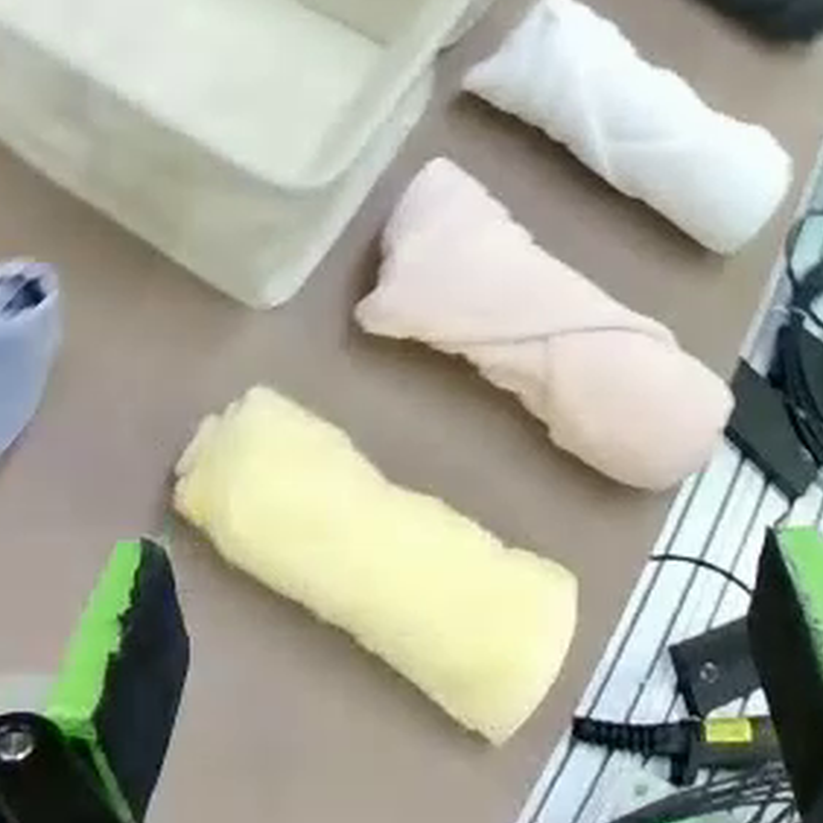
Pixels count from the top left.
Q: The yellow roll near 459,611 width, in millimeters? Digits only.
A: 78
